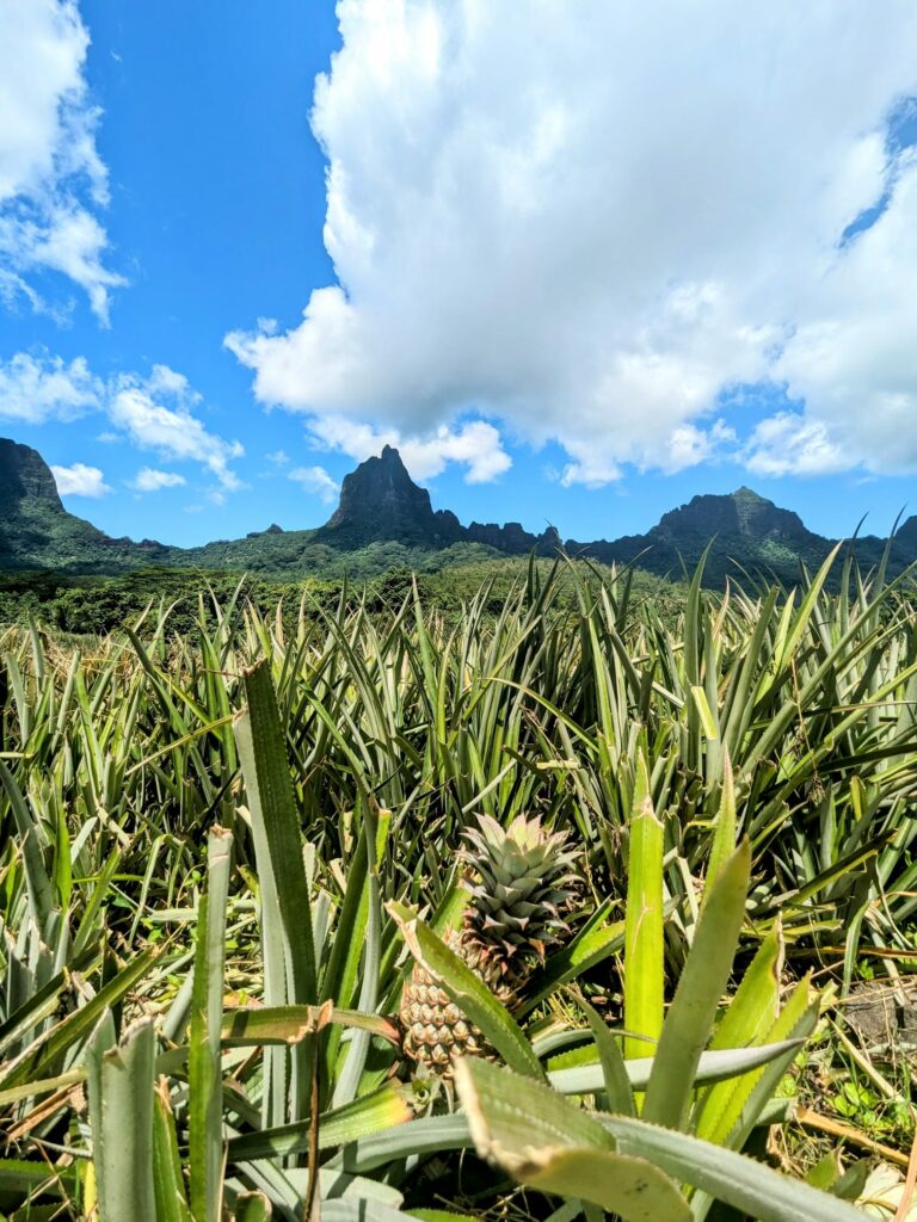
### I need the width of the ripe pineapple fruit. Give it in cm.
8.9 centimetres

### Estimate the physical length of the ripe pineapple fruit from the picture. Give it in cm.
26.6 centimetres

### Ranking the ripe pineapple fruit and the green leaf at (278, 887) by distance from the camera, which comes out farther?
the ripe pineapple fruit

